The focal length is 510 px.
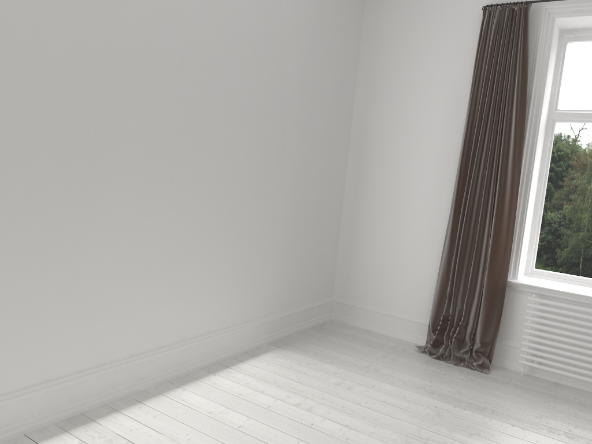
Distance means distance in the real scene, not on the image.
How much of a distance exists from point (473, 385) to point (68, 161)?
9.44ft

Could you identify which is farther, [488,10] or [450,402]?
[488,10]

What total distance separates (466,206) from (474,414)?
1.57m

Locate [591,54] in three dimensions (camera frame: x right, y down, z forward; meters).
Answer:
(2.23, -1.27, 3.87)

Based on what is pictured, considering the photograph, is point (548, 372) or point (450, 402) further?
point (548, 372)

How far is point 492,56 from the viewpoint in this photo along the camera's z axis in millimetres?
3837

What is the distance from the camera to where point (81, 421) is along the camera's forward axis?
2518 millimetres

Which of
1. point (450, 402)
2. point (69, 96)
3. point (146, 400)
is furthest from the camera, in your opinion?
point (450, 402)

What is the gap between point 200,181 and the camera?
3.11 metres

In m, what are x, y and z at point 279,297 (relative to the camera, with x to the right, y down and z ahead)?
(-0.13, 0.59, 4.00)

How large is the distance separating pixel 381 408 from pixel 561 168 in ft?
7.86

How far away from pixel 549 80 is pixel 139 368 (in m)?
3.51

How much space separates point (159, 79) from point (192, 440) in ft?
6.05

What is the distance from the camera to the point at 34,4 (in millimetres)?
2150

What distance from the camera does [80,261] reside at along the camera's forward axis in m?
2.50

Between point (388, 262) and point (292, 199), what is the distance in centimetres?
109

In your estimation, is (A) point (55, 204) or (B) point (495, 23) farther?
(B) point (495, 23)

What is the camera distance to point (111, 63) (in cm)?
249

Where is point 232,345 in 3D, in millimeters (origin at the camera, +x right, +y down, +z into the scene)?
(-442, 861, 3578)

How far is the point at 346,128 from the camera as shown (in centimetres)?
451

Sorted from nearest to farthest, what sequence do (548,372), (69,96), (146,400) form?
(69,96) → (146,400) → (548,372)

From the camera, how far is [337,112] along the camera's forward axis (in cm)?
436

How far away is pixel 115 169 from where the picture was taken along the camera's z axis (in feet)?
8.50
